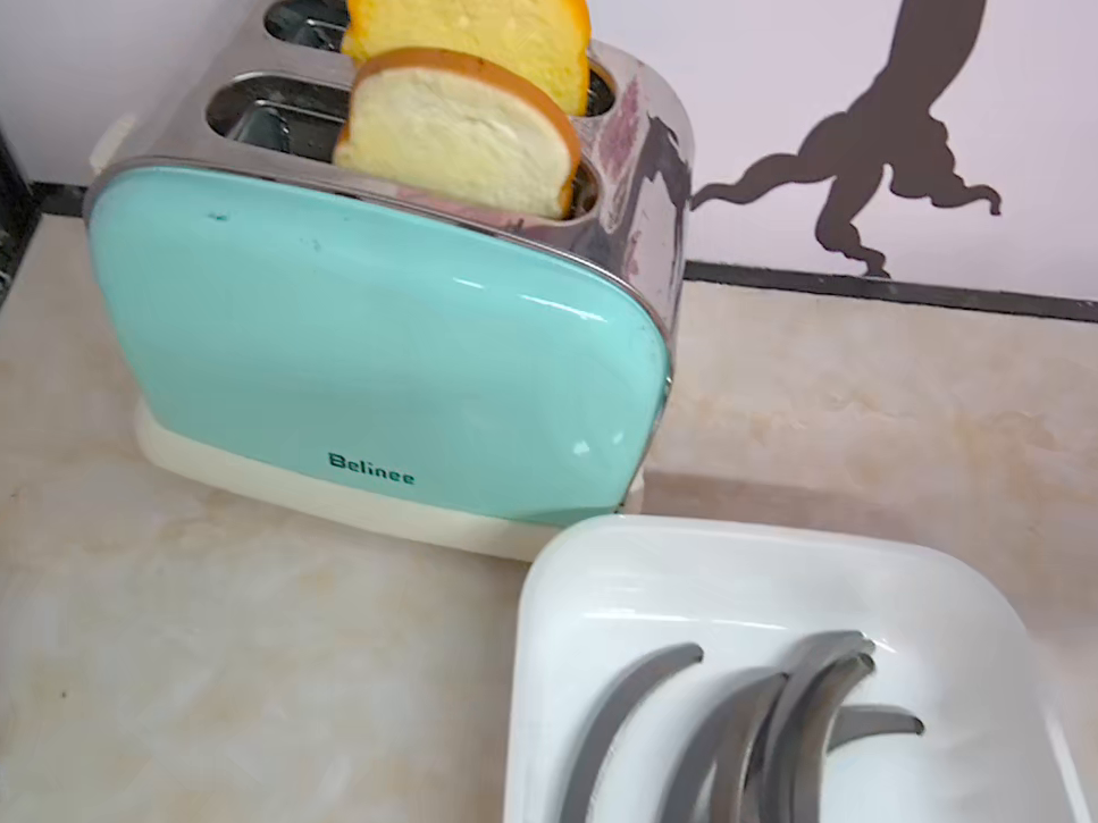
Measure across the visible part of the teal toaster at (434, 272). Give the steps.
True size ≈ 22.4 cm
Edges: (93, 181), (673, 337)
Size in the image = √((673 − 93)² + (337 − 181)²) = 601 px
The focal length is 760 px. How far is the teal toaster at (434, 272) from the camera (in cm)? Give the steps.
Distance from the camera = focal length × true size ÷ size in the image = 760 × 22.4 ÷ 601 = 28.3 cm
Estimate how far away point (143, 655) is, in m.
0.368
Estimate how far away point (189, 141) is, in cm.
27.6
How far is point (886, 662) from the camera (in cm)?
41.4
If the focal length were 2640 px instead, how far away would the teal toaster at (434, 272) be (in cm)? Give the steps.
Distance from the camera = focal length × true size ÷ size in the image = 2640 × 22.4 ÷ 601 = 98.4 cm
